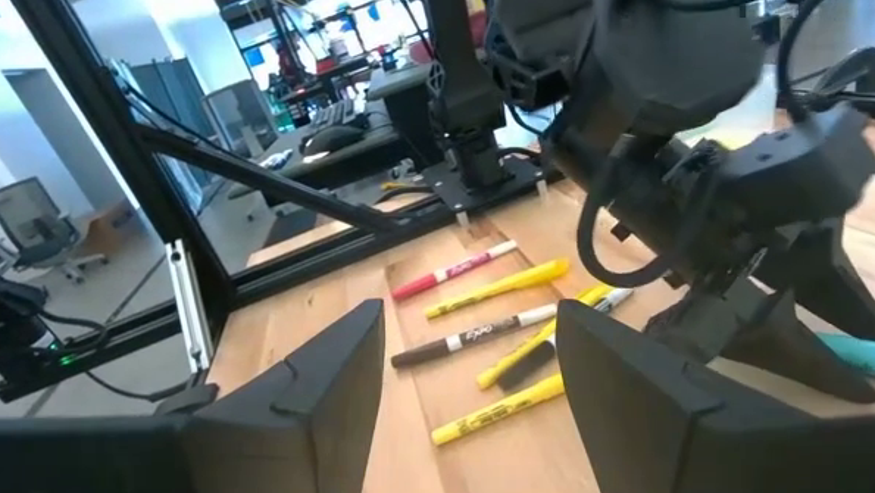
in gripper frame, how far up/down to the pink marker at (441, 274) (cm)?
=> Shift 14.7 cm down.
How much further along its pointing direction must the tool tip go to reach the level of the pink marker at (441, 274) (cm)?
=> Roughly 34.0 cm.
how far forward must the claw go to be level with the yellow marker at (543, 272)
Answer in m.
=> 0.284 m ahead.
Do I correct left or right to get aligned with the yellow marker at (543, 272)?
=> Right, as far as I can tell.
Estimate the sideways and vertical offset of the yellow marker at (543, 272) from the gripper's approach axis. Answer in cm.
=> Shift 8.8 cm right and 12.0 cm down.
